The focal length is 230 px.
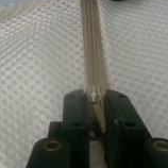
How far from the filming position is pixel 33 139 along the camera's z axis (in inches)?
4.45

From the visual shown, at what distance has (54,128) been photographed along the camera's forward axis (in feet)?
0.261

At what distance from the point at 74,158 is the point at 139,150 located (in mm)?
21

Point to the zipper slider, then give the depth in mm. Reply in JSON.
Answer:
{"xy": [94, 96], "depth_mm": 108}

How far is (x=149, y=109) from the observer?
130 millimetres

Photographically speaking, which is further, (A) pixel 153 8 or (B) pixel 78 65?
(A) pixel 153 8

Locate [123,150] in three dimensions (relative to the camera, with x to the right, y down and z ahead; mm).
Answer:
(13, 21, 74)

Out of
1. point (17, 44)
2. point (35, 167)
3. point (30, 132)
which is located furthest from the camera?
point (17, 44)

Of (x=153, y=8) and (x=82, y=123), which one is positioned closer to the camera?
(x=82, y=123)

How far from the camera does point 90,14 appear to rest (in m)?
0.151

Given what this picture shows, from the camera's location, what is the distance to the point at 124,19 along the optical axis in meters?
0.155

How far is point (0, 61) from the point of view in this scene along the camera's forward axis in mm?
136

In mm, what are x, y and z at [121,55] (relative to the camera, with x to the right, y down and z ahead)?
(23, -17, 143)

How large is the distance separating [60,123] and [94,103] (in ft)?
0.088

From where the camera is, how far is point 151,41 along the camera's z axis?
150mm

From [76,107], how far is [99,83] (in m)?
0.034

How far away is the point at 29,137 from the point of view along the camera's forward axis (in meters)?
0.115

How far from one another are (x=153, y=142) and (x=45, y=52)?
0.088 meters
